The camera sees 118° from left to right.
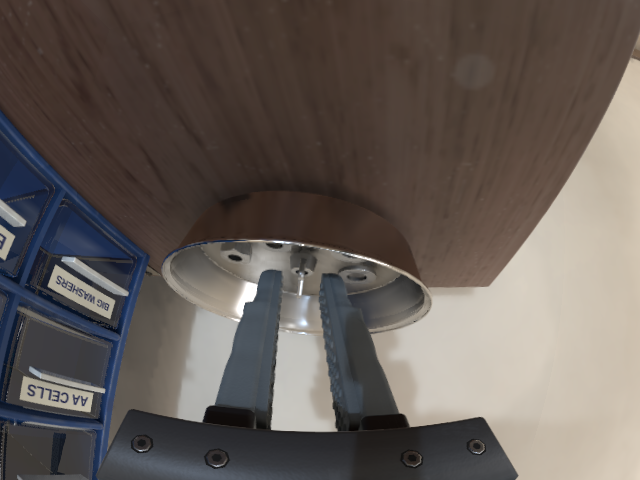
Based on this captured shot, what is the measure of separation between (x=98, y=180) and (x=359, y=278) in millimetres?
174

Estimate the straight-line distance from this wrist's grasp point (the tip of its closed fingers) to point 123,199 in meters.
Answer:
0.123

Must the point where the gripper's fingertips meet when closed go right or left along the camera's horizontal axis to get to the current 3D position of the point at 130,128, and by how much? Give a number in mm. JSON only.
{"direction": "left", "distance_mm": 74}

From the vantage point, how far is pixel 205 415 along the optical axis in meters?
0.063

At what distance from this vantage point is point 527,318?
256 millimetres

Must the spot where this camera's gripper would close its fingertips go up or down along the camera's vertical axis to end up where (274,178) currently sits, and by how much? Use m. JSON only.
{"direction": "up", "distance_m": 0.053}

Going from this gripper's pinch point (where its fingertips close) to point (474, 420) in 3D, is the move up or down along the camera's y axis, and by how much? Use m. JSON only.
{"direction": "down", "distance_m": 0.017}

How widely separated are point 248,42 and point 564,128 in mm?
120

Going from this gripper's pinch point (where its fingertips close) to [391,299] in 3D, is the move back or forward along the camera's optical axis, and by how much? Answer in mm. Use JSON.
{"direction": "forward", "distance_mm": 35}

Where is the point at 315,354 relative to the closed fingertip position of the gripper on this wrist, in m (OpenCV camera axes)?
(0.006, 0.083, 0.112)

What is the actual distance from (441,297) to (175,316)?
11.27 inches

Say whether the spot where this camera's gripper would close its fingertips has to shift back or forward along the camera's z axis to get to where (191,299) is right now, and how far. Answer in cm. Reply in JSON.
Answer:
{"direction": "forward", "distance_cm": 2.5}

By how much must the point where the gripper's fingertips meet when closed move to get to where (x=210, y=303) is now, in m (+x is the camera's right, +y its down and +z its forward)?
(-0.066, 0.020, 0.039)

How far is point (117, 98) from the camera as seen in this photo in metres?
0.100

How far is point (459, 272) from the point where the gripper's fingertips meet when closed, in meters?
0.120

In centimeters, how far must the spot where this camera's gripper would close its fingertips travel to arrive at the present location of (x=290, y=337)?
14.4

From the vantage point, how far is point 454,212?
149mm

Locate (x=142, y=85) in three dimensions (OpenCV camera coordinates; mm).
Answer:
(-68, -59, 95)

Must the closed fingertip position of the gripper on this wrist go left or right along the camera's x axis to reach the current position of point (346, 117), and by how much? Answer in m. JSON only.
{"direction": "right", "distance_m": 0.020}

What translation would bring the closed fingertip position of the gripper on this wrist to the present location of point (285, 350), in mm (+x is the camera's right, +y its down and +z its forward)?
(-23, 81, 118)
